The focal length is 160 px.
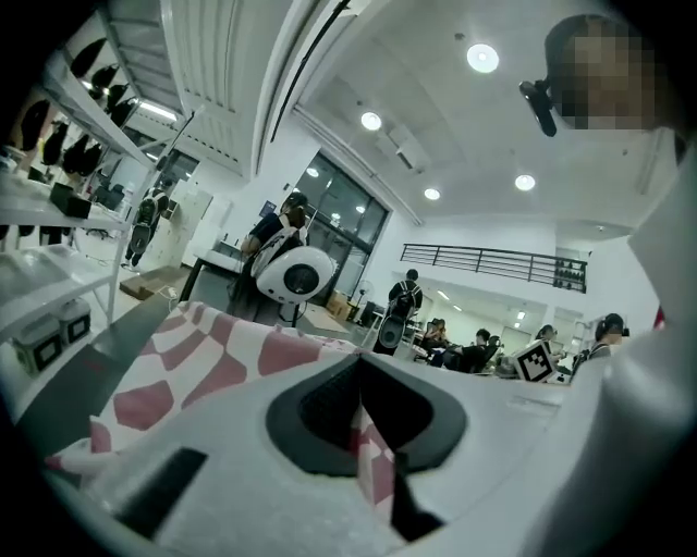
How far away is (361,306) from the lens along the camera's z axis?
5.827 meters

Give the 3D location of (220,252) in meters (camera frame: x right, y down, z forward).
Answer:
(-3.207, -0.566, 3.309)

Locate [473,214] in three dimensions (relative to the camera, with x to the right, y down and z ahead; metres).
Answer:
(4.580, -2.374, 5.311)

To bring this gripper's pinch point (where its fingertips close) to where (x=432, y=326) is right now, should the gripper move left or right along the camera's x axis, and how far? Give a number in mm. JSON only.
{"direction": "right", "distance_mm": 1969}

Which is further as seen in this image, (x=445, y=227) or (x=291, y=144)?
(x=445, y=227)

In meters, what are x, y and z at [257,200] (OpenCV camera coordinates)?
(-2.477, -1.952, 3.664)

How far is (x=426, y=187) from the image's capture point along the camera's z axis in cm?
551.3

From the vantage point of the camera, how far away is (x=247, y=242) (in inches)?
38.47

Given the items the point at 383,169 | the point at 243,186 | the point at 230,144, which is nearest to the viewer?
the point at 230,144

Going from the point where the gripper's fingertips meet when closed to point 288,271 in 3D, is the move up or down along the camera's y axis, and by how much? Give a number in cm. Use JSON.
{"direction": "up", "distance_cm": 7.9}

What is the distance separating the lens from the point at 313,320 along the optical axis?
11.636 ft

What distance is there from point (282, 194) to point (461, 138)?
203.86 inches

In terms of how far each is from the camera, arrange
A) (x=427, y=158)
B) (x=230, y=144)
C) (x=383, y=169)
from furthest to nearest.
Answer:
(x=383, y=169), (x=427, y=158), (x=230, y=144)

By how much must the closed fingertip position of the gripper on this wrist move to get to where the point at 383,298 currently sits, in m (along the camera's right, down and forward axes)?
(1.244, 0.880, 6.668)

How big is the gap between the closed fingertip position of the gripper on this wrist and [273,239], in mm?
1027

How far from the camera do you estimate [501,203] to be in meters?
4.265

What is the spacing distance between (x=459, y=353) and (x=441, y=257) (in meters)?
4.176

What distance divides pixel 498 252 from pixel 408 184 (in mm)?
4017

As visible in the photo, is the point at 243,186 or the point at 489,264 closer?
the point at 243,186

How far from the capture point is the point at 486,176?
3.821m

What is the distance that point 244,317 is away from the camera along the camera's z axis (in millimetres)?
995

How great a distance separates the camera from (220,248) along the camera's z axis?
3.284 metres

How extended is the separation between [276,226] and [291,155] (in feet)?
14.466

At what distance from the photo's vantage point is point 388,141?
3995mm

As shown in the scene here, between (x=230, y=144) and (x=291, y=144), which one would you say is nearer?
(x=230, y=144)

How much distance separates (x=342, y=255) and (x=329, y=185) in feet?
7.936

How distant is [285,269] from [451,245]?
6.118 meters
